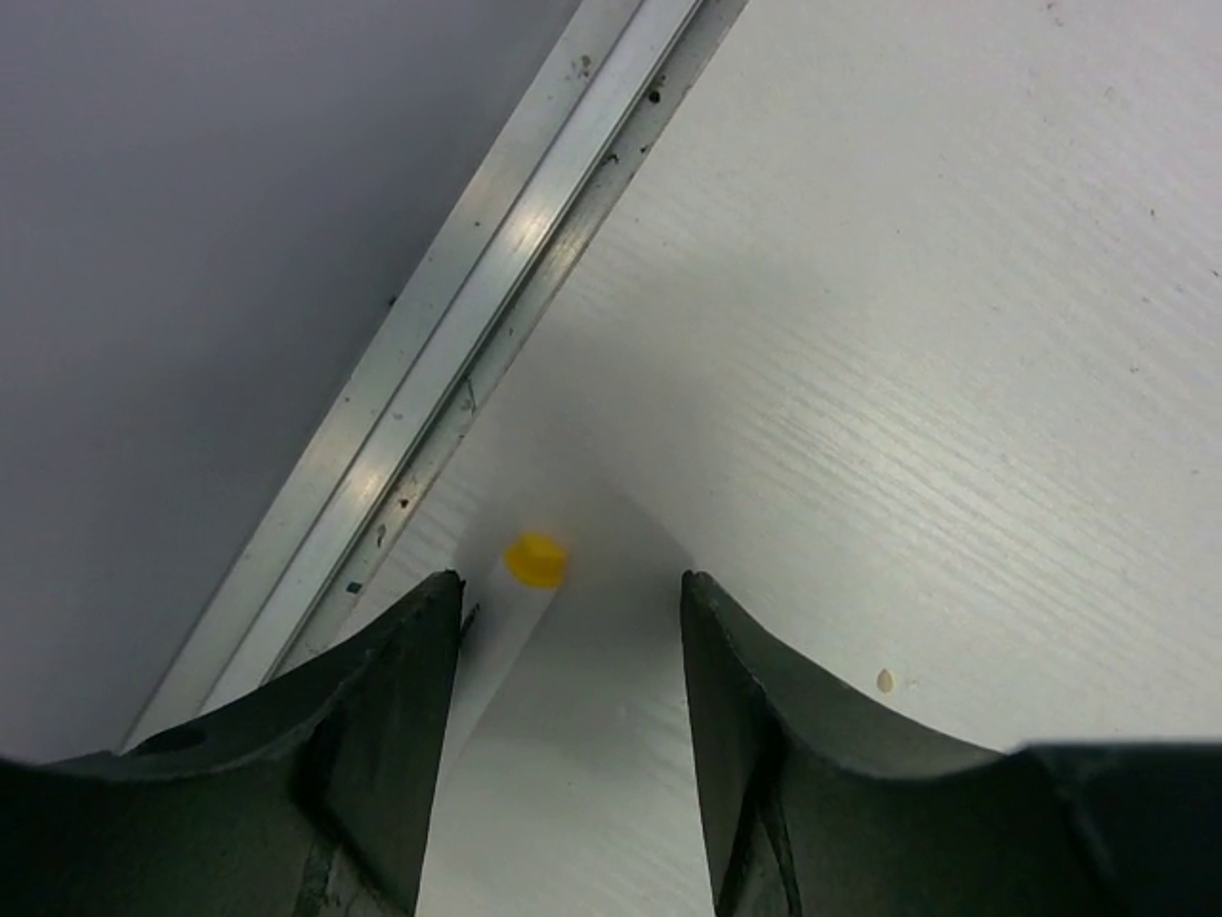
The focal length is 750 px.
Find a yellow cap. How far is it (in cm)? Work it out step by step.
Pixel: (531, 558)
Edge pixels: (516, 541), (560, 584)
Size in pixels = sqrt((560 - 516)^2 + (584 - 541)^2) = 62 px
Real size ≈ 1.2 cm
Distance from the camera = focal length * real size / size in pixels = 750 * 1.2 / 62 = 14.5 cm
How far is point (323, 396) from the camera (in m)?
0.15
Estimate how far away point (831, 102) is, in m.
0.13
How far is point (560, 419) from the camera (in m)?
0.14
